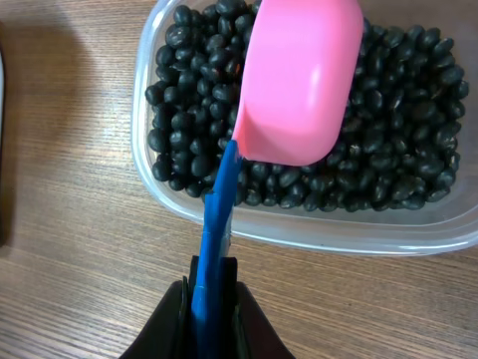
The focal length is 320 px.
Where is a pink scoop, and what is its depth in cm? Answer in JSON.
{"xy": [307, 35], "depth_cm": 11.5}
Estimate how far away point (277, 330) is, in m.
0.204
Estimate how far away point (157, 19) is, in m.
0.148
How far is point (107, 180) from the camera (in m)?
0.246
